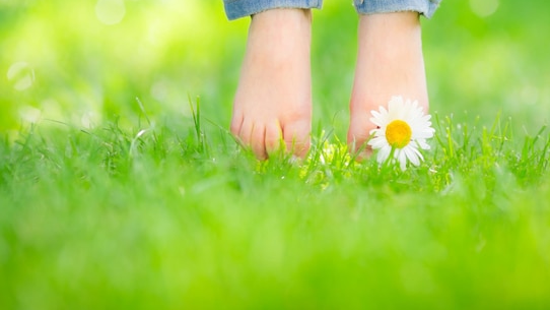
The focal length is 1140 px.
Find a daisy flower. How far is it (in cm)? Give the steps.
Pixel: (401, 132)
Endpoints: (400, 97), (403, 170)
Span in pixels = sqrt((403 - 400)^2 + (170 - 97)^2) = 73 px
Actual span ≈ 6.1 cm
Distance = focal length * actual span / span in pixels = 1140 * 6.1 / 73 = 95.3 cm
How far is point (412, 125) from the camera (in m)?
0.94
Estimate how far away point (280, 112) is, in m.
0.95
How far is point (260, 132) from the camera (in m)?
0.95
